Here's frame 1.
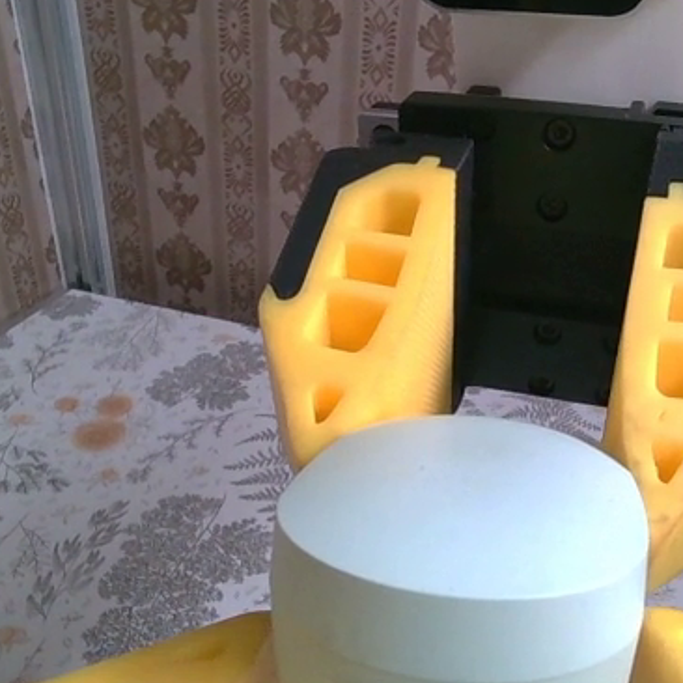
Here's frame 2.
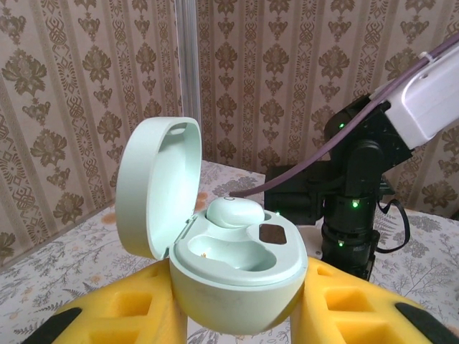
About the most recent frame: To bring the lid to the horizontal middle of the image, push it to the right.
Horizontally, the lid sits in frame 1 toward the right.
